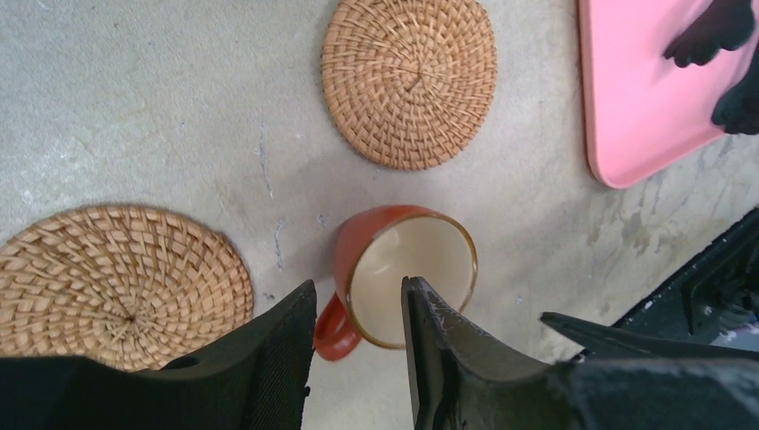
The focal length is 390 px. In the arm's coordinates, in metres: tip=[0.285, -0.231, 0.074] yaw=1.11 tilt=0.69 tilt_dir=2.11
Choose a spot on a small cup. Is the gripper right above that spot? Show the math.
Small cup: pixel (399, 241)
Where the gripper would land: (352, 270)
Gap right in the picture ≈ 0.024 m
Gap up in the picture ≈ 0.008 m
Picture right, in the arm's axes = (cos(yaw), sin(yaw)) = (cos(1.11), sin(1.11)) = (0.445, 0.896)
Picture up, in the arm's axes = (-sin(yaw), cos(yaw)) = (-0.896, 0.445)
Move = gap right * picture right + gap up * picture up = 0.024 * (0.445, 0.896) + 0.008 * (-0.896, 0.445) = (0.004, 0.025) m
Goal = tip + move = (0.285, -0.231) + (0.004, 0.025) = (0.289, -0.206) m
Distance to move = sqrt(0.004^2 + 0.025^2) = 0.025 m
Lined up (within 0.02 m)? 0.025 >= 0.02, so no
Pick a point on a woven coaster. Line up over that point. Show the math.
Woven coaster: pixel (409, 67)
Where the gripper would land: (352, 270)
Gap right in the picture ≈ 0.044 m
Gap up in the picture ≈ 0.084 m
Picture right, in the arm's axes = (cos(yaw), sin(yaw)) = (cos(1.11), sin(1.11)) = (0.445, 0.896)
Picture up, in the arm's axes = (-sin(yaw), cos(yaw)) = (-0.896, 0.445)
Move = gap right * picture right + gap up * picture up = 0.044 * (0.445, 0.896) + 0.084 * (-0.896, 0.445) = (-0.056, 0.077) m
Goal = tip + move = (0.285, -0.231) + (-0.056, 0.077) = (0.229, -0.154) m
Distance to move = sqrt((-0.056)^2 + 0.077^2) = 0.095 m
Lined up already (within 0.02 m)? 0.095 >= 0.02, so no
